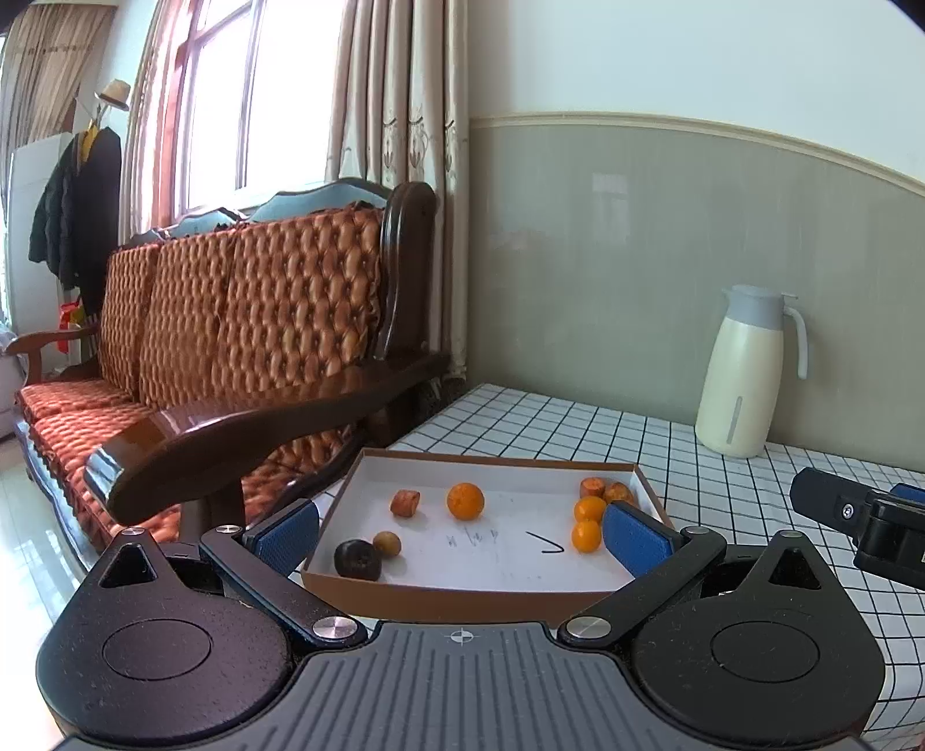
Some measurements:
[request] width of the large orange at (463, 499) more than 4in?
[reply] no
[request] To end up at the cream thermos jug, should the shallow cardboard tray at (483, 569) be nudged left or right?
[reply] right
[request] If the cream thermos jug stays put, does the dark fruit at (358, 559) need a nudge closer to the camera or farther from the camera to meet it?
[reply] farther
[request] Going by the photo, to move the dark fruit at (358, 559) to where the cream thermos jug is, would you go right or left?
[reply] right
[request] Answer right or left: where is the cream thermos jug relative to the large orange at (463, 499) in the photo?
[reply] right
